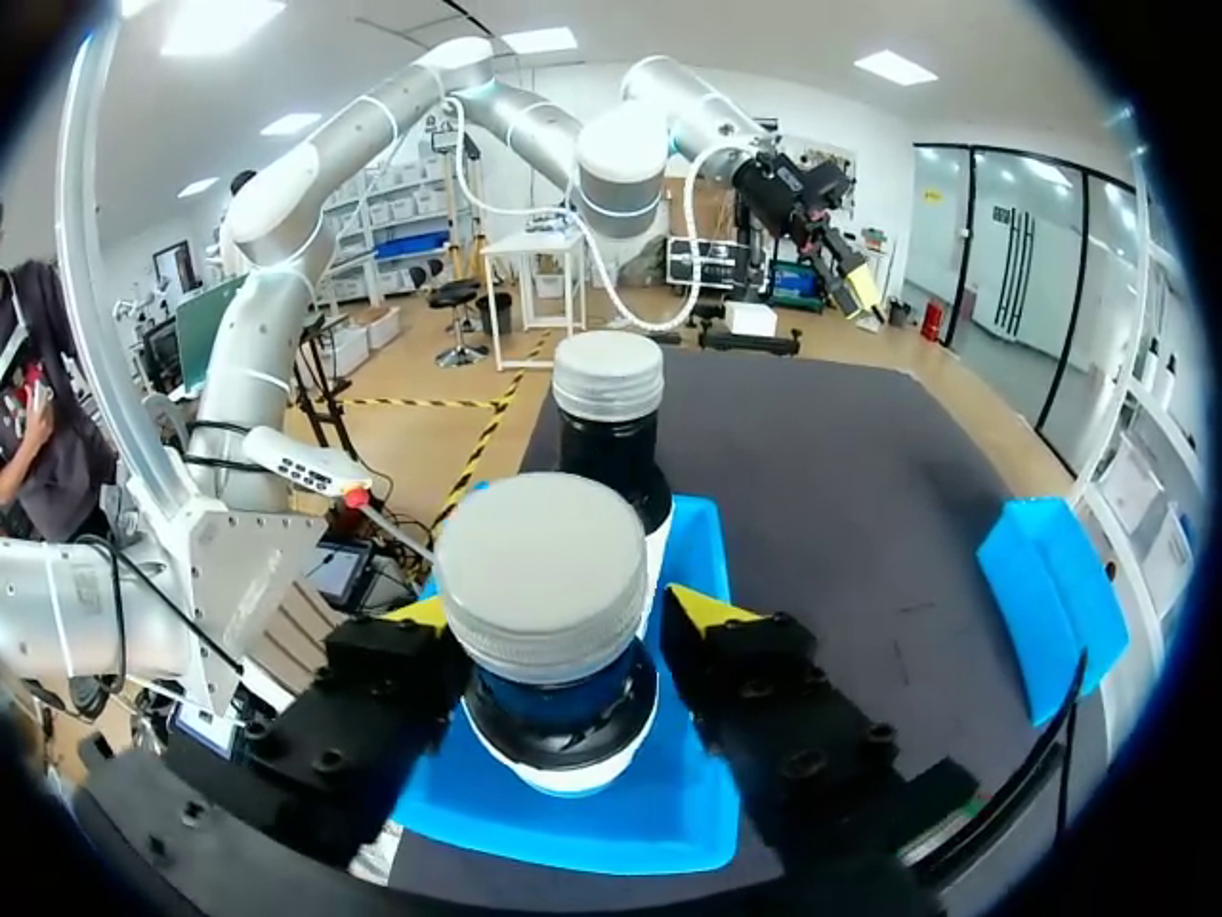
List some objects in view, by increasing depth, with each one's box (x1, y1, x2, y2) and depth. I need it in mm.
1. white table: [483, 231, 586, 371], 1975 mm
2. black stool: [428, 279, 489, 369], 2349 mm
3. white storage box: [321, 327, 370, 378], 2415 mm
4. white storage box: [367, 308, 401, 350], 2802 mm
5. white storage box: [422, 157, 443, 181], 3127 mm
6. white storage box: [391, 195, 416, 220], 3366 mm
7. white storage box: [535, 273, 565, 298], 3369 mm
8. blue plastic bin: [374, 231, 449, 260], 3522 mm

